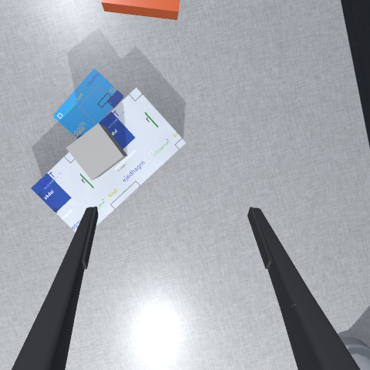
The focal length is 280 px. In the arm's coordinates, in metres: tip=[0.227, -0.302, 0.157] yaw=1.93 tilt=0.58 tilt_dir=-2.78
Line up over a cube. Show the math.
Cube: at (96, 151)
Where the gripper would land: (161, 172)
Offset right in the picture ≈ -0.072 m
Offset up in the picture ≈ 0.029 m
Picture right, in the arm's axes = (cos(yaw), sin(yaw)) = (cos(1.93), sin(1.93)) = (-0.352, 0.936)
Picture up, in the arm's axes = (-sin(yaw), cos(yaw)) = (-0.936, -0.352)
Move = offset right · picture right + offset up · picture up = -0.072 · (-0.352, 0.936) + 0.029 · (-0.936, -0.352) = (-0.002, -0.078) m
New position = tip + move = (0.227, -0.302) + (-0.002, -0.078) = (0.225, -0.380) m
Distance to move = √((-0.002)² + (-0.078)²) = 0.078 m
Lined up to begin with (within 0.02 m)? 0.078 ≥ 0.02, so no
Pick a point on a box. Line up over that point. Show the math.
Box: at (119, 182)
Where the gripper would land: (161, 172)
Offset right in the picture ≈ -0.055 m
Offset up in the picture ≈ -0.009 m
Picture right, in the arm's axes = (cos(yaw), sin(yaw)) = (cos(1.93), sin(1.93)) = (-0.352, 0.936)
Picture up, in the arm's axes = (-sin(yaw), cos(yaw)) = (-0.936, -0.352)
Move = offset right · picture right + offset up · picture up = -0.055 · (-0.352, 0.936) + (-0.009) · (-0.936, -0.352) = (0.028, -0.048) m
New position = tip + move = (0.227, -0.302) + (0.028, -0.048) = (0.255, -0.350) m
Distance to move = √(0.028² + (-0.048)²) = 0.056 m
Lined up to begin with (within 0.02 m)? 0.056 ≥ 0.02, so no
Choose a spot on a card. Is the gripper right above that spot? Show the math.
Card: at (88, 104)
Where the gripper would land: (161, 172)
Offset right in the picture ≈ -0.101 m
Offset up in the picture ≈ 0.091 m
Picture right, in the arm's axes = (cos(yaw), sin(yaw)) = (cos(1.93), sin(1.93)) = (-0.352, 0.936)
Picture up, in the arm's axes = (-sin(yaw), cos(yaw)) = (-0.936, -0.352)
Move = offset right · picture right + offset up · picture up = -0.101 · (-0.352, 0.936) + 0.091 · (-0.936, -0.352) = (-0.050, -0.127) m
New position = tip + move = (0.227, -0.302) + (-0.050, -0.127) = (0.177, -0.429) m
Distance to move = √((-0.050)² + (-0.127)²) = 0.136 m
Lined up (within 0.02 m)? 0.136 ≥ 0.02, so no
